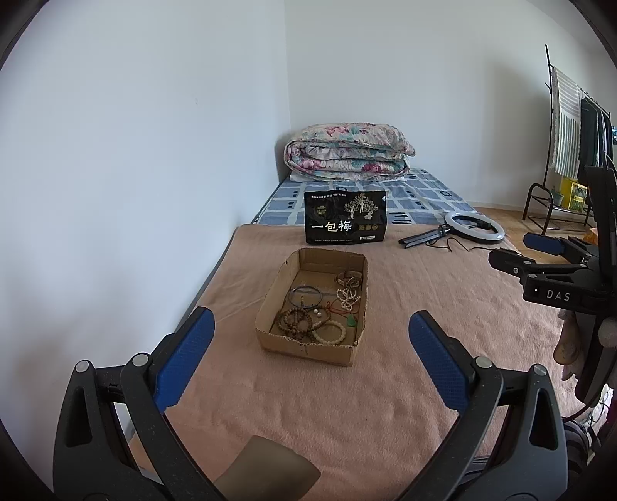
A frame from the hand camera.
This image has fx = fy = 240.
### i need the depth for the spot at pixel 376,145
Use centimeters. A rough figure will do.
Around 116 centimeters

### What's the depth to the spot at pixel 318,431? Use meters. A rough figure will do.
Around 0.25 meters

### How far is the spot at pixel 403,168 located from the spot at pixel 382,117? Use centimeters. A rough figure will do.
Around 55 centimeters

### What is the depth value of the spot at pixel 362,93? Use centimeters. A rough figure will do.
Around 142 centimeters

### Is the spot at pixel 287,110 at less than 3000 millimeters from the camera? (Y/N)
Y

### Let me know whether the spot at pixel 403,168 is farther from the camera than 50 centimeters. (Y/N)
Y

